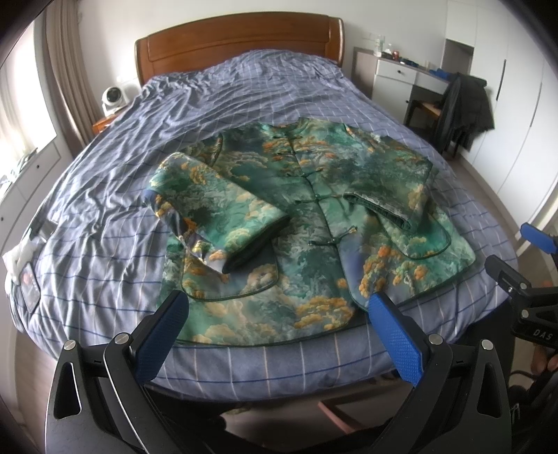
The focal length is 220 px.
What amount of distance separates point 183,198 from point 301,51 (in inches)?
72.32

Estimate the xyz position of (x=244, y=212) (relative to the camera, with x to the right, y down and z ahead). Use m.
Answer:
(-0.051, -0.031, 0.331)

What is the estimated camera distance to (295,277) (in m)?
0.285

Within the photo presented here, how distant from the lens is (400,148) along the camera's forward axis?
46.5 centimetres

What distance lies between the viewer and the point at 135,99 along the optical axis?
1.028 m

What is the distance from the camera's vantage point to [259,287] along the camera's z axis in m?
0.278

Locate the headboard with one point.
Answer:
(241, 45)

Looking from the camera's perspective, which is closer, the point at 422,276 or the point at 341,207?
the point at 422,276

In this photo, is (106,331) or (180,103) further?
(180,103)

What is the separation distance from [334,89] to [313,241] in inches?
45.33

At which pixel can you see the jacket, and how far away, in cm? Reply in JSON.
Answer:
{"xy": [314, 224], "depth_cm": 34.6}

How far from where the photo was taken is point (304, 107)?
30.79 inches

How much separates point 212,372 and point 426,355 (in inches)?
10.55

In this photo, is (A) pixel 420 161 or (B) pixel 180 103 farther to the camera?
(B) pixel 180 103

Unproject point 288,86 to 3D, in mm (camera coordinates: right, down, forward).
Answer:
(61, -861, 1066)

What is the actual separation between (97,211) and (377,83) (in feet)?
6.539

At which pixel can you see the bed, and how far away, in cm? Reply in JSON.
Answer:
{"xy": [105, 196], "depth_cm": 43.8}

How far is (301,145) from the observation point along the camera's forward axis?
53.6 centimetres

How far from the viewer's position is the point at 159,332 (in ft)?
0.250

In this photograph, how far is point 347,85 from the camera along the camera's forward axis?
3.598ft
